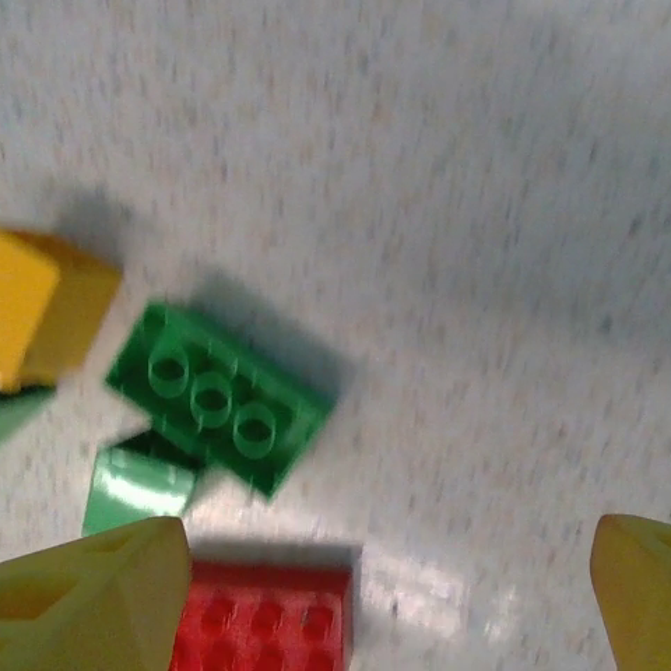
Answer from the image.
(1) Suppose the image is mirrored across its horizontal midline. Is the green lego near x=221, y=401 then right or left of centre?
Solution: left
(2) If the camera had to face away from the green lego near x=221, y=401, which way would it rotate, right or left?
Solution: right
